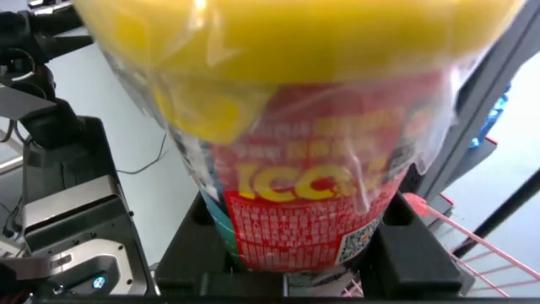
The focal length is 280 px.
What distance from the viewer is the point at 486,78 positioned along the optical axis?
0.42 m

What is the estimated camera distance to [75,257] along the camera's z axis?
43.1 centimetres

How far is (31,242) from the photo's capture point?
44.2 cm

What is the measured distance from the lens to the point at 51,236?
17.83 inches

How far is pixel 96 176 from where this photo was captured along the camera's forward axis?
51.3 cm

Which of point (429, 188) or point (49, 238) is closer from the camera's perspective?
point (49, 238)

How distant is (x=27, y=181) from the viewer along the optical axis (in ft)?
1.65

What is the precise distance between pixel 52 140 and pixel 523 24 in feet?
2.57

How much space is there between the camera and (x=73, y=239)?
454 mm

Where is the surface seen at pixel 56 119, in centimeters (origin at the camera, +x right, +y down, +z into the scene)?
(-39.9, -6.1, 51.6)

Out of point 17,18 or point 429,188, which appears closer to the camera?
point 17,18

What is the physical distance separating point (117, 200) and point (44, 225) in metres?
0.12

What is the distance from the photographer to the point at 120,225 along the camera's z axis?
47.1 cm

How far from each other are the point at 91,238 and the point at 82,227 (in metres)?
0.03

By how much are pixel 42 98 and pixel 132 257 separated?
1.054ft

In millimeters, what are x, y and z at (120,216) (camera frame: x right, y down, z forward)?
(-261, 113, 482)

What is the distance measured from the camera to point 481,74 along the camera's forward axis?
0.42 metres

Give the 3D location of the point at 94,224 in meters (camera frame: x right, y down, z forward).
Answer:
(-0.298, 0.124, 0.470)

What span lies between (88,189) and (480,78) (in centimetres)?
67.5

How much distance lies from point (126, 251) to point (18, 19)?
1.320 ft
